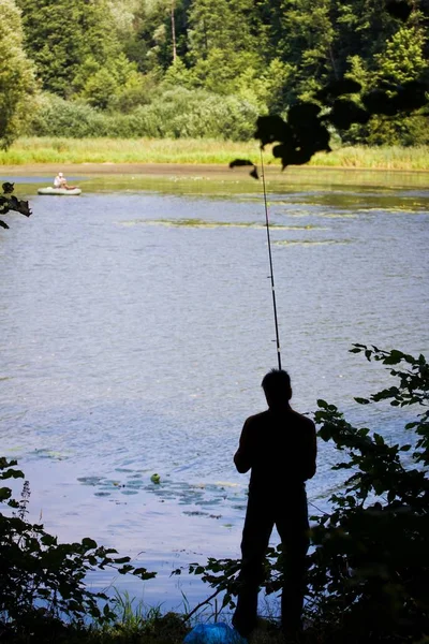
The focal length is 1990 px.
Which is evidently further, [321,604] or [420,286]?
[420,286]

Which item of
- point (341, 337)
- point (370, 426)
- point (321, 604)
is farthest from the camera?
point (341, 337)

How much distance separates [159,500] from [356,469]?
1307 millimetres

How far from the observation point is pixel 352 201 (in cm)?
6192

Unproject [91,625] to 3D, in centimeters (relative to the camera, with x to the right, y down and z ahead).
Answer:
(-47, 116, 757)

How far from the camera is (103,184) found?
7725 centimetres

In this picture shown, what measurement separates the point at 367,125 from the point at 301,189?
68435mm

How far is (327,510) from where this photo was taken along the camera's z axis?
40.0ft

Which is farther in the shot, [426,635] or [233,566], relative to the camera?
[233,566]

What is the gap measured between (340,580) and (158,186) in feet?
223

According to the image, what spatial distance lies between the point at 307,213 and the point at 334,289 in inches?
900

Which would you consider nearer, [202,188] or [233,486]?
[233,486]

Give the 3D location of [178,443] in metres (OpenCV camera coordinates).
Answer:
(-0.28, 0.96, 15.64)

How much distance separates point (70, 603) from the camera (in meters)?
6.89

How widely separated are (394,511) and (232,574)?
455 centimetres

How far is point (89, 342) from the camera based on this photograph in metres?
23.7

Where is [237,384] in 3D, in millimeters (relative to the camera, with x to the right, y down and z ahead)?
(226, 615, 19448)

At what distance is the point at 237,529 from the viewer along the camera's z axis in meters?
11.8

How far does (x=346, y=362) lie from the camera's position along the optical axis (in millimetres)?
21229

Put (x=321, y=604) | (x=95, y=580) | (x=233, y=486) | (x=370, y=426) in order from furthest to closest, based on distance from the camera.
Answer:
(x=370, y=426), (x=233, y=486), (x=95, y=580), (x=321, y=604)

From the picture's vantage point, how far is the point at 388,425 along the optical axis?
1623 centimetres

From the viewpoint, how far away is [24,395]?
18.4 m

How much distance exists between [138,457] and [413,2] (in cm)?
1041
